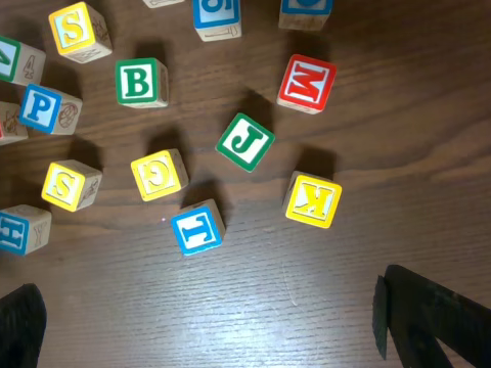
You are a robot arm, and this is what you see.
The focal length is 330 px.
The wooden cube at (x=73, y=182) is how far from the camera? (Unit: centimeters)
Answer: 24.7 centimeters or so.
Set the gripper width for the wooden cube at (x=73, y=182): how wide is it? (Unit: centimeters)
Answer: Roughly 4.0 centimeters.
